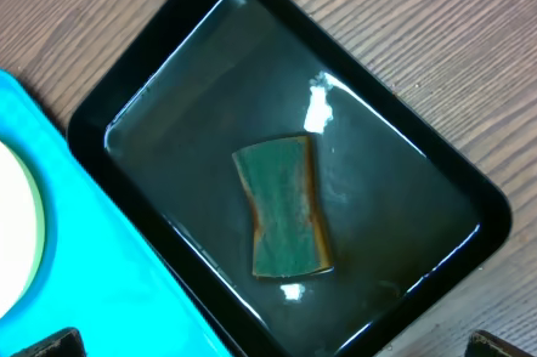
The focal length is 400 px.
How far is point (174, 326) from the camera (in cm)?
31.7
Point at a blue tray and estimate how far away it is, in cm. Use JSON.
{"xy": [129, 317], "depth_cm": 32.6}
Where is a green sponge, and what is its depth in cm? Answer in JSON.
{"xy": [283, 208], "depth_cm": 27.6}
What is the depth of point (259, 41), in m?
0.30
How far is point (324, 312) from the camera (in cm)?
28.8
